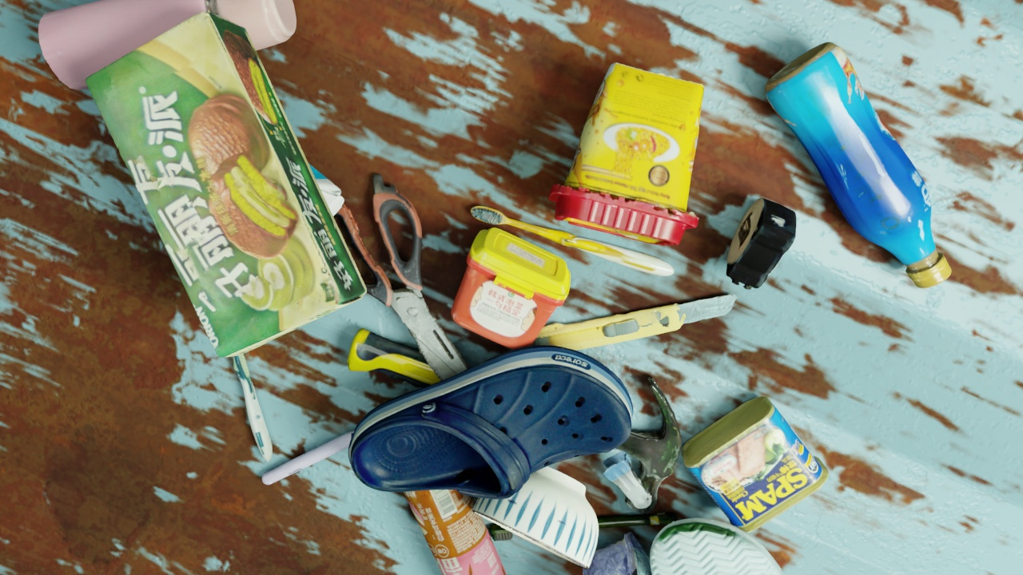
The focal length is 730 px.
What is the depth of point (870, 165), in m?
0.570
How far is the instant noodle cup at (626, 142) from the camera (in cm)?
59.5
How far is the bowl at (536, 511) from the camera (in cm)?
67.4
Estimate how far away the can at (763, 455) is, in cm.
67.5
